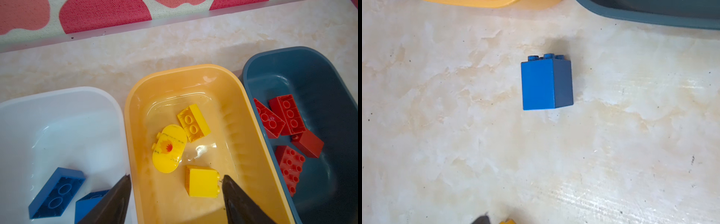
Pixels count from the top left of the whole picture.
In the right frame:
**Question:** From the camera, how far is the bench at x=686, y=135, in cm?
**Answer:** 20.2 centimetres

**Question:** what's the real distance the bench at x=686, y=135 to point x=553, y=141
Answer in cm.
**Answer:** 12.2 centimetres

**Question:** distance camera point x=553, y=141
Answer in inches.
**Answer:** 10.8 inches

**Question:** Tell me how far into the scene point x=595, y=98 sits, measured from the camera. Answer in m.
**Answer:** 0.244 metres

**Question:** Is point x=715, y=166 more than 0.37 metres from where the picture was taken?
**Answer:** no

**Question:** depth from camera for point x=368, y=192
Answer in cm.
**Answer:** 43.3 centimetres

